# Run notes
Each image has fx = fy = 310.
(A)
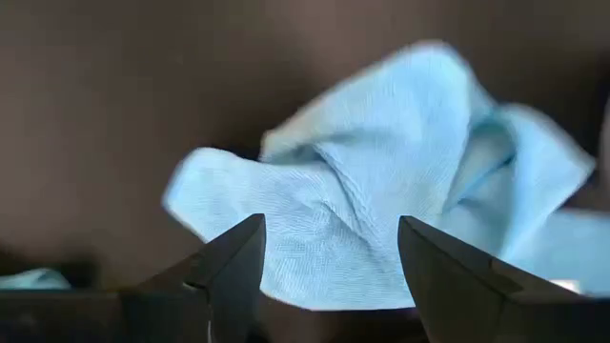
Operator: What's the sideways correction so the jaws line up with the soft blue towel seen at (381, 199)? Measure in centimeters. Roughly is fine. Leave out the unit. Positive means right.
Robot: 3
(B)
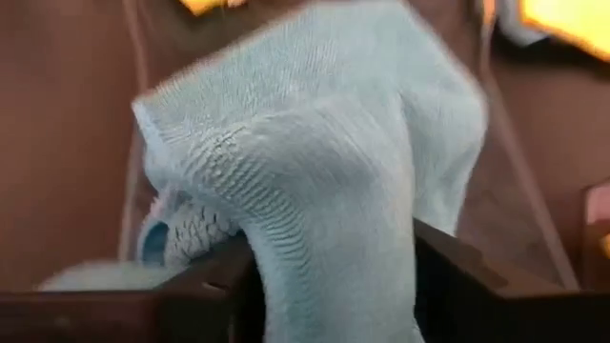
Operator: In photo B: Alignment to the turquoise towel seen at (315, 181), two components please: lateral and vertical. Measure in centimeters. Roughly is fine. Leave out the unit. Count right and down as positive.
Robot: (-1, -3)
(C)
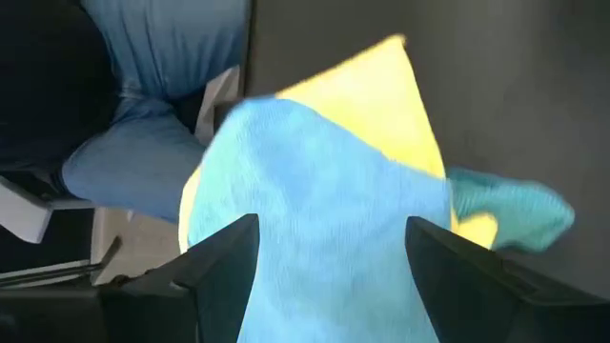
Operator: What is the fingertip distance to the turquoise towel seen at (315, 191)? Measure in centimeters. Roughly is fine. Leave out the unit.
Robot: 6
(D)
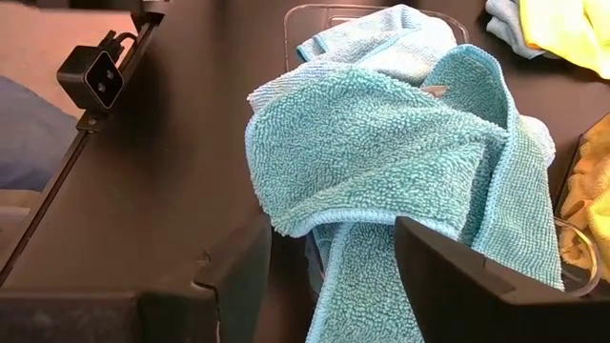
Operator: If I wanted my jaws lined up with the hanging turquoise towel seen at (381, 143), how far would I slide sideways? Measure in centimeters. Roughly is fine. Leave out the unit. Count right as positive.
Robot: 3
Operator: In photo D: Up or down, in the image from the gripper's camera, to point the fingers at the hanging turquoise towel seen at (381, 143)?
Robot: up
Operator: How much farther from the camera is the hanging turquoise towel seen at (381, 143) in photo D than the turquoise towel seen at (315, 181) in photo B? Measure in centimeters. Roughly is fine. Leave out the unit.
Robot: 8
